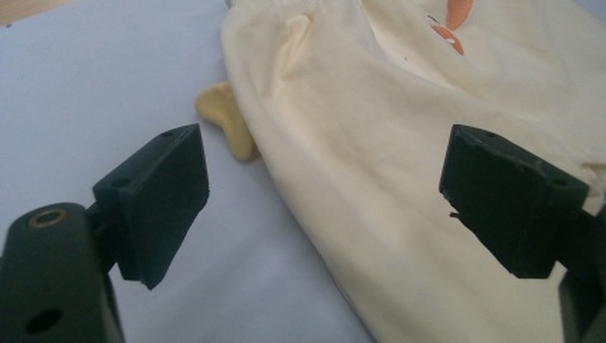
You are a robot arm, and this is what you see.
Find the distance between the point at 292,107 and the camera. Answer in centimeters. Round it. About 18 centimeters
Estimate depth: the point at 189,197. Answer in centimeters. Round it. About 9 centimeters
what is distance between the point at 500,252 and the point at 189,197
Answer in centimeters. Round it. About 9 centimeters
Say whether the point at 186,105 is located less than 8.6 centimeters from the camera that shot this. No
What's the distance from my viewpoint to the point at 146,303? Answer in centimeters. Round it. About 14 centimeters
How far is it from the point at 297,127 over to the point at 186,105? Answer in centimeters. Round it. About 7 centimeters
